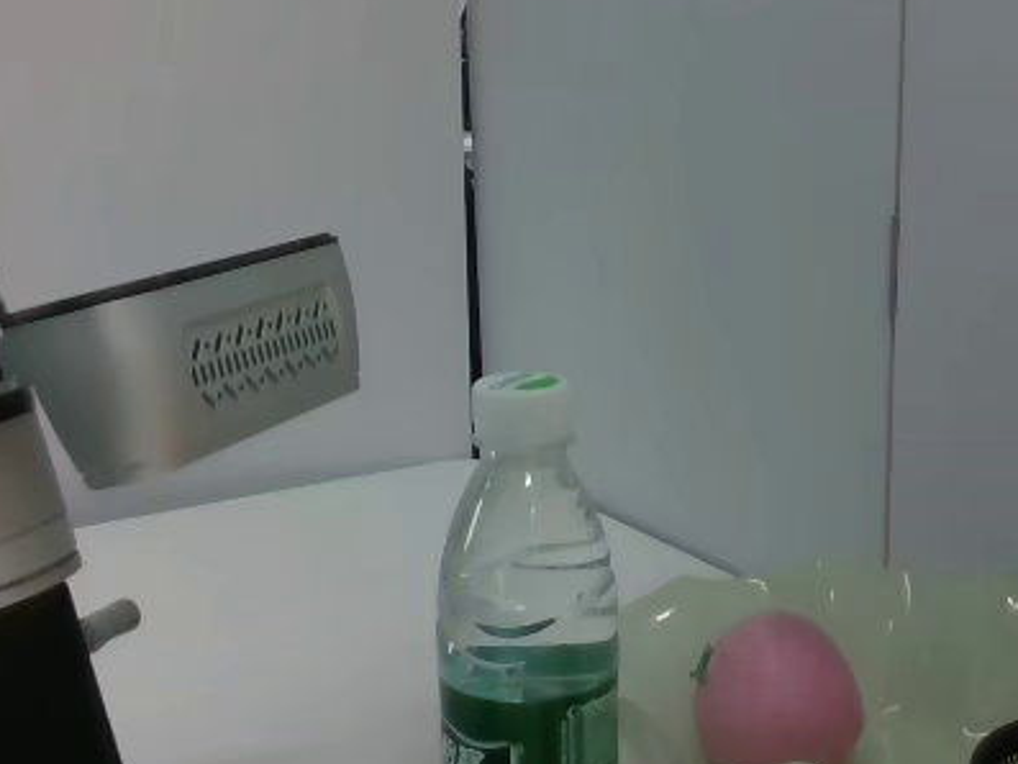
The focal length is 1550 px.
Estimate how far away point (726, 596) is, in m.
0.671
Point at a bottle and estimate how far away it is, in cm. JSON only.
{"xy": [529, 590], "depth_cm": 48.9}
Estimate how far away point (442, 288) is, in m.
1.026
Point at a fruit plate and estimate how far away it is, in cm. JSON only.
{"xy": [957, 655], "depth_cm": 65.1}
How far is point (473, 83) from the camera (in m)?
0.998
